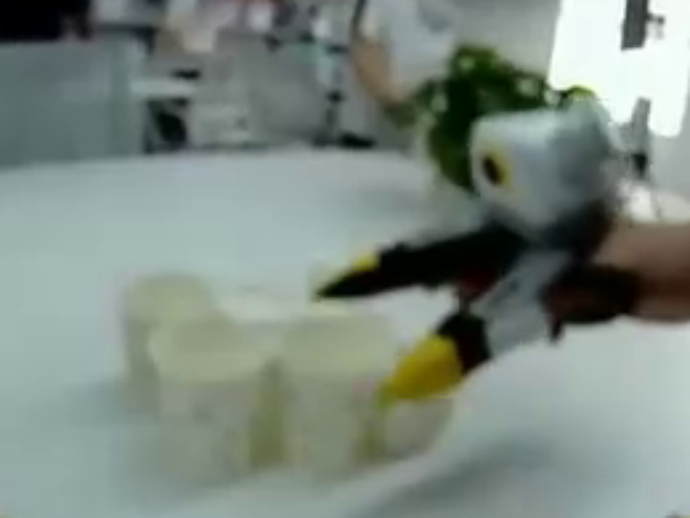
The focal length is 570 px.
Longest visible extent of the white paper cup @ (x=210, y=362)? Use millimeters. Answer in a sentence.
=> The span of the white paper cup @ (x=210, y=362) along its longest direction is 98 mm.
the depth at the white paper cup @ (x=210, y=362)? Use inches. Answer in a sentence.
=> The estimated depth of the white paper cup @ (x=210, y=362) from the camera is 12.2 in.
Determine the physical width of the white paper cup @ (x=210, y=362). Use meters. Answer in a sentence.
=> The white paper cup @ (x=210, y=362) is approximately 0.060 m in width.
